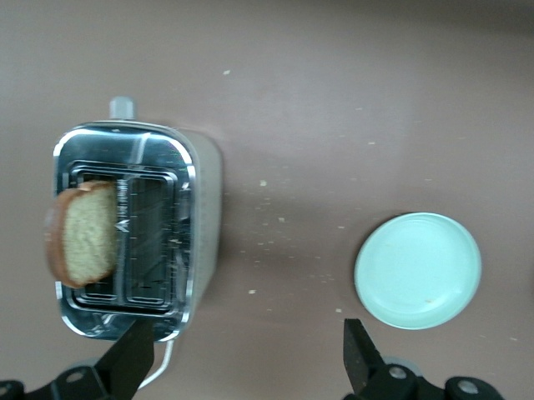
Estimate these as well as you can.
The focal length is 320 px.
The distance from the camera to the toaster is 332 millimetres.
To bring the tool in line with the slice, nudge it left.
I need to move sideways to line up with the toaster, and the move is 98 millimetres to the left.
